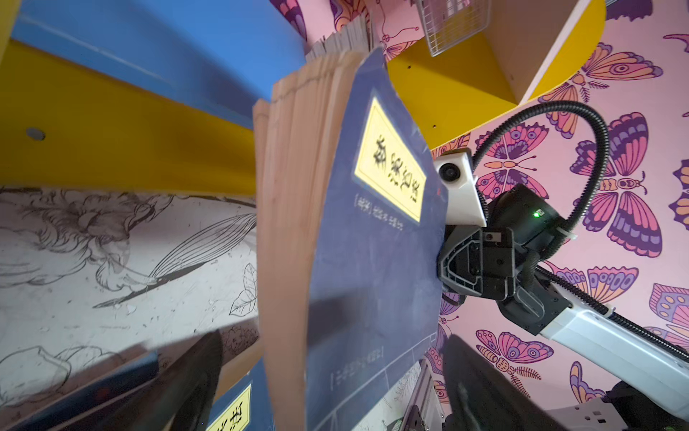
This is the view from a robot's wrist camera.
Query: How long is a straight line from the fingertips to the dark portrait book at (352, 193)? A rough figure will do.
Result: About 6 cm.
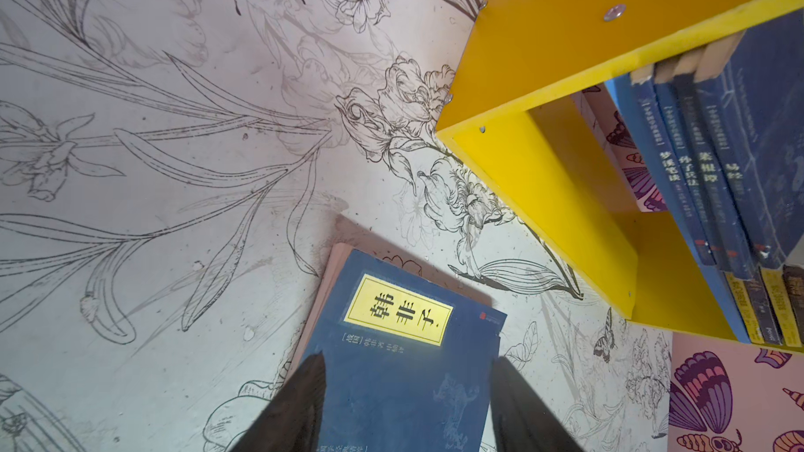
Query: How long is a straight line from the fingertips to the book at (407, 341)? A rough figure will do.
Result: About 13 cm.
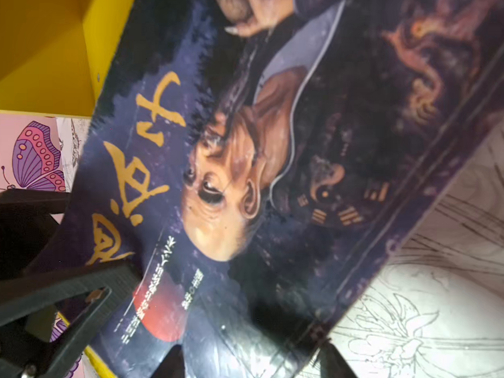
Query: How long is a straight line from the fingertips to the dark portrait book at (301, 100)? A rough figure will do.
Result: About 8 cm.
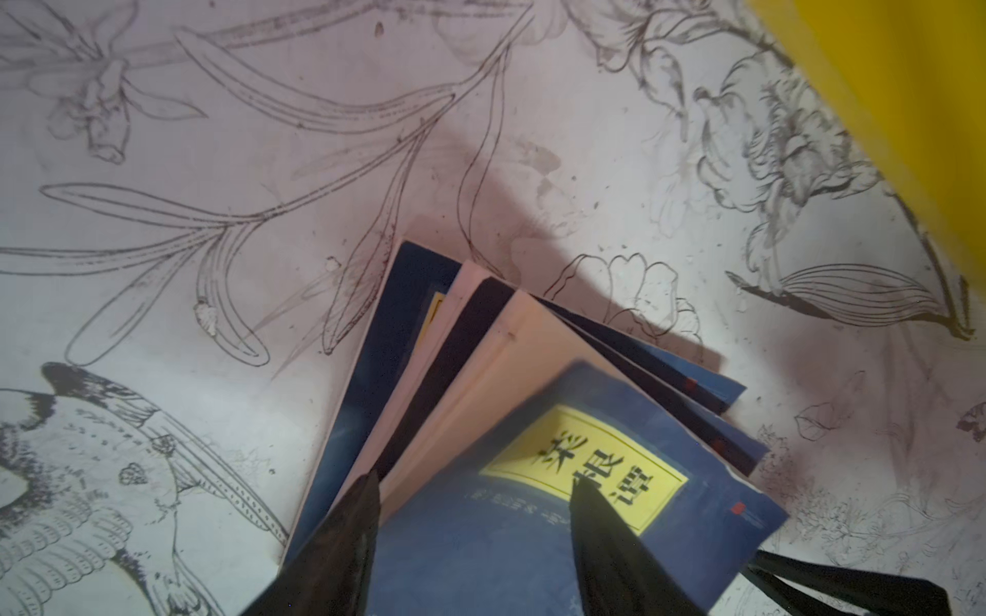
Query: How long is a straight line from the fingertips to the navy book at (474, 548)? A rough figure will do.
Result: About 4 cm.
